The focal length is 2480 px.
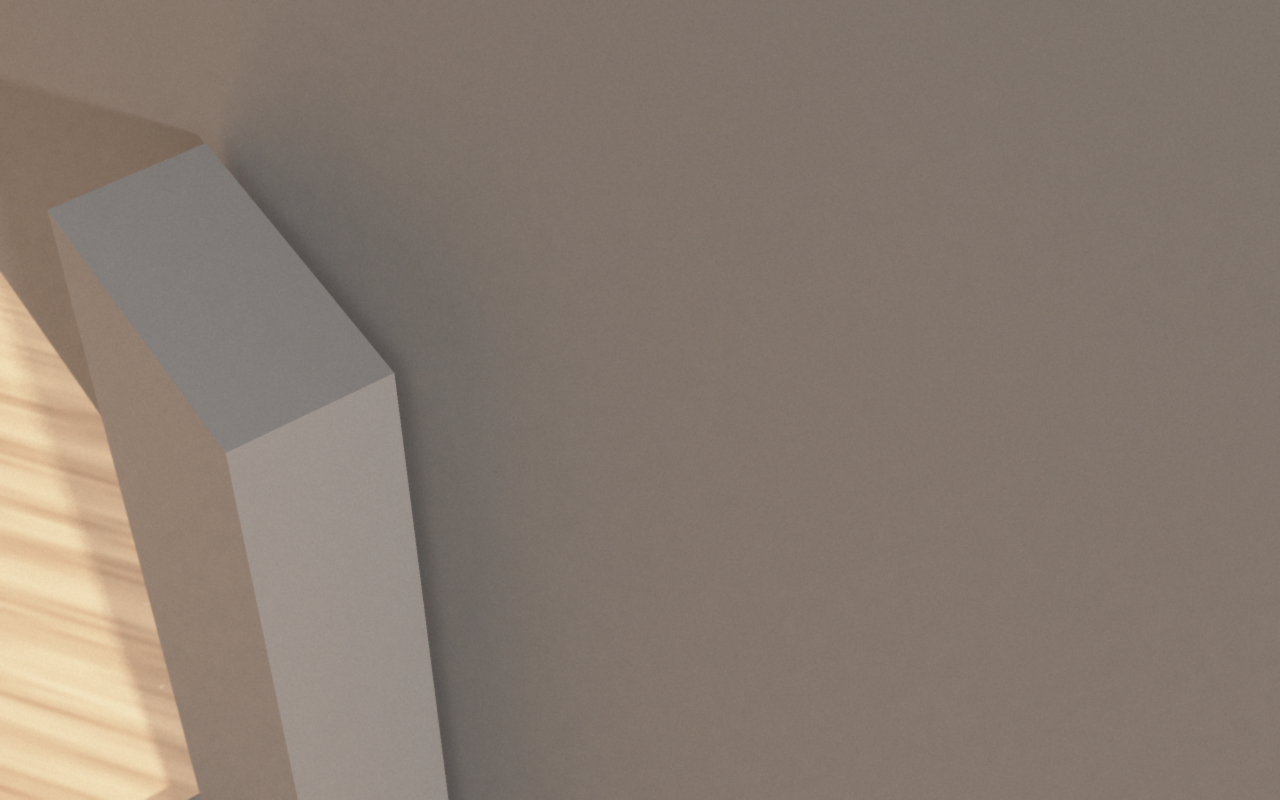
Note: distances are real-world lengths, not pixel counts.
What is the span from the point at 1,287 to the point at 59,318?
224 mm

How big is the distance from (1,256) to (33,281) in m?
0.02

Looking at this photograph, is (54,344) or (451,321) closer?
(451,321)

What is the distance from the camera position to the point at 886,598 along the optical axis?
0.23 m

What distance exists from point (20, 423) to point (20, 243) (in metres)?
0.18

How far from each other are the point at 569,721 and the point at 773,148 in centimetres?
14.0

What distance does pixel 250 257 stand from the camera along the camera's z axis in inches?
13.52

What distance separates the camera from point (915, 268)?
199 millimetres

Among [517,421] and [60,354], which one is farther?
[60,354]

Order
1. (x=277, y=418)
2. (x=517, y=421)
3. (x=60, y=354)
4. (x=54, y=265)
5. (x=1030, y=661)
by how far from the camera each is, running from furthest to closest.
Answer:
(x=60, y=354) > (x=54, y=265) > (x=277, y=418) > (x=517, y=421) > (x=1030, y=661)

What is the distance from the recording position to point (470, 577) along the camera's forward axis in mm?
344

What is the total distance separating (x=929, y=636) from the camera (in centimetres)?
22.6

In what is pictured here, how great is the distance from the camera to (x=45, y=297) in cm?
52.7

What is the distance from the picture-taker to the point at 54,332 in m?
0.54

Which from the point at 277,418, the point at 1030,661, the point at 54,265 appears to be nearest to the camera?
the point at 1030,661

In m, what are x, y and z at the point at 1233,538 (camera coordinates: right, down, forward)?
(0.042, 0.010, 0.176)

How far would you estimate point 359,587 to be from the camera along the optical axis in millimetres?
354

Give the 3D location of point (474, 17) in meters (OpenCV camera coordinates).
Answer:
(-0.017, -0.039, 0.256)

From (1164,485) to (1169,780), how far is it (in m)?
0.03

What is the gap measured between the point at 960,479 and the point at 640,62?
5.0 cm

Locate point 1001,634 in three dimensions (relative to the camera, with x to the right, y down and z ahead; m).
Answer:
(0.031, 0.020, 0.214)

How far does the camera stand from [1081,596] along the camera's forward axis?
199 mm

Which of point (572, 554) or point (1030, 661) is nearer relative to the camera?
point (1030, 661)
